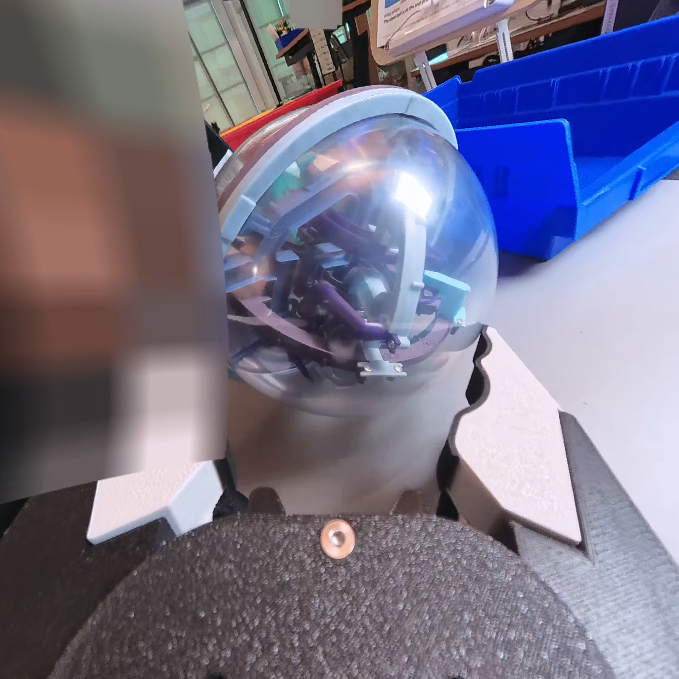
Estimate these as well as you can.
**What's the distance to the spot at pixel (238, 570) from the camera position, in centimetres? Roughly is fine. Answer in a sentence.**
I'd estimate 5cm.

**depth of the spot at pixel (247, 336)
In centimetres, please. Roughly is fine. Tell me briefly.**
11cm or so.

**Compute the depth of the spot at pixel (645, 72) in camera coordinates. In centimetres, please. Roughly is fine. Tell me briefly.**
Maybe 26cm.

